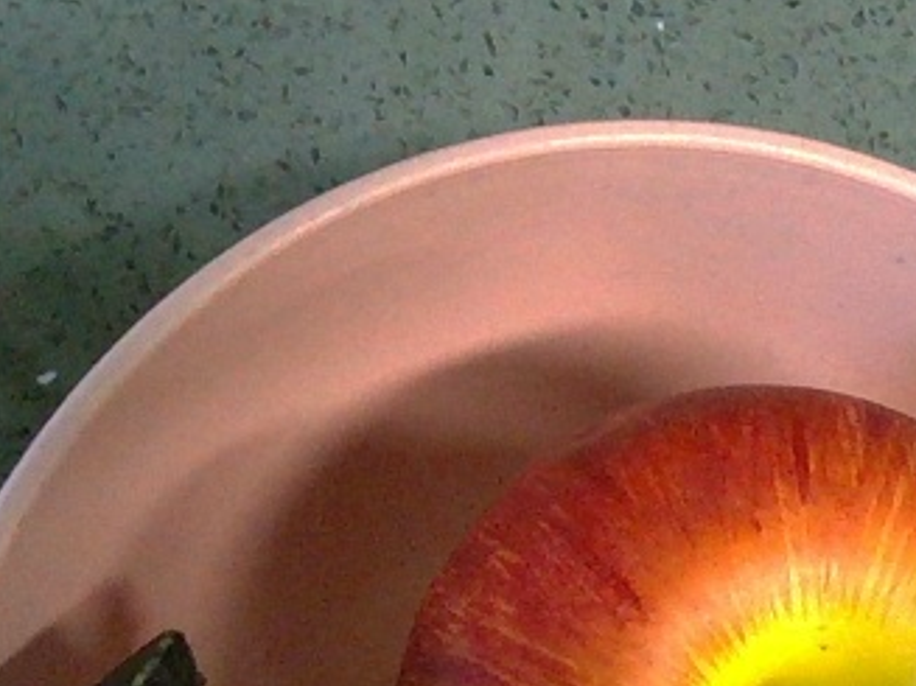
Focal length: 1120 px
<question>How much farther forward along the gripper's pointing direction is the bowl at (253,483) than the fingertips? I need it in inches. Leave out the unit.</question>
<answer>1.0</answer>
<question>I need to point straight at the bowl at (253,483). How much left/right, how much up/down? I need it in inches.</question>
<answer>left 1.6 / up 0.0</answer>
